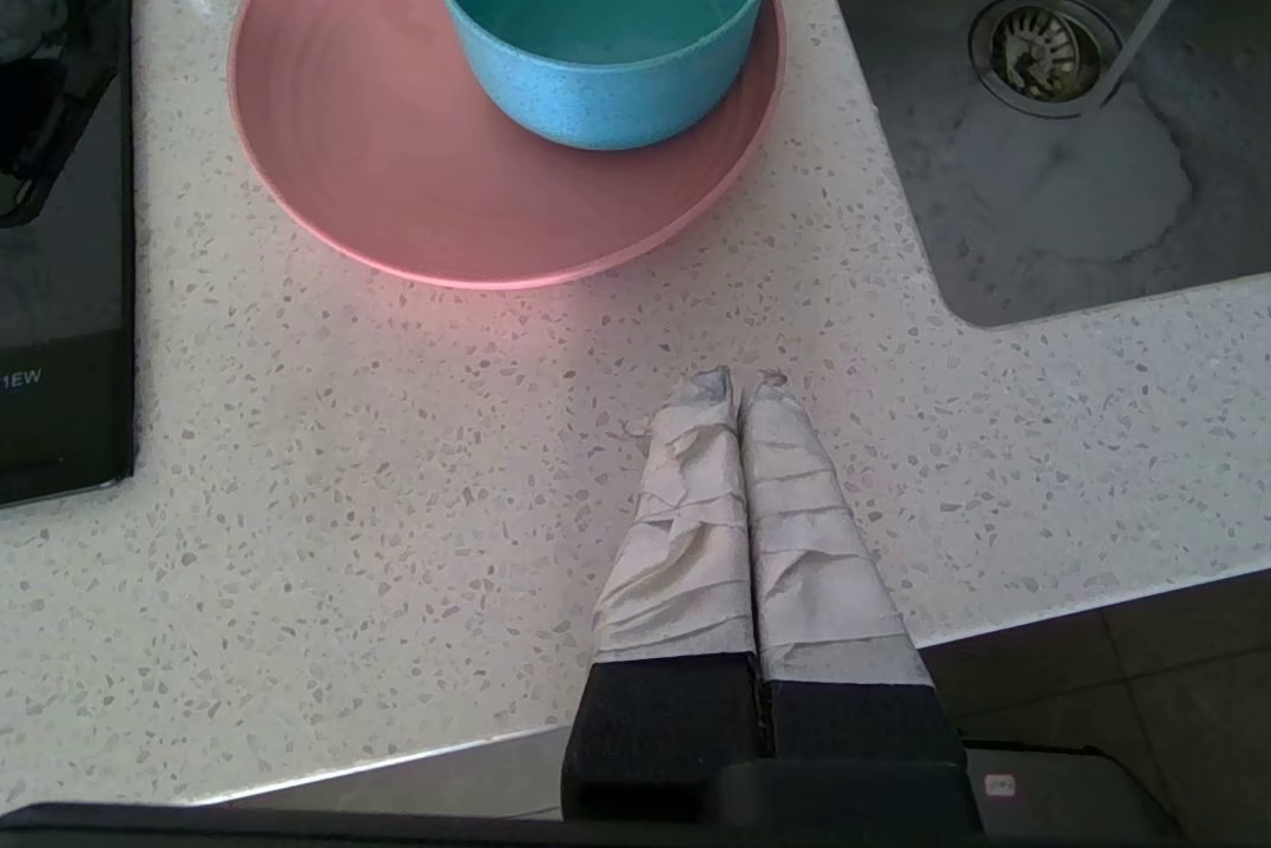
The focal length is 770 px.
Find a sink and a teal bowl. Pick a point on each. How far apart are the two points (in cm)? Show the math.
Sink: pixel (1077, 211), depth ≈ 30.3 cm
Teal bowl: pixel (605, 81), depth ≈ 25.4 cm
Offset across the image ≈ 18.6 cm
Depth offset = 30.3 − 25.4 = 4.9 cm
Straight-line distance = √(offset across the image² + depth offset²) = √(18.6² + 4.9²) = 19.2 cm
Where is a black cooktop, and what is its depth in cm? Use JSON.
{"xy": [5, 236], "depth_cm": 28.8}
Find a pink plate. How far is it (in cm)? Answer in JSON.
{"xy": [393, 176], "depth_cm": 28.8}
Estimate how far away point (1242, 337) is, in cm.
28.7
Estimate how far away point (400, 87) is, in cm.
30.3
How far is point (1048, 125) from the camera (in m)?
0.315
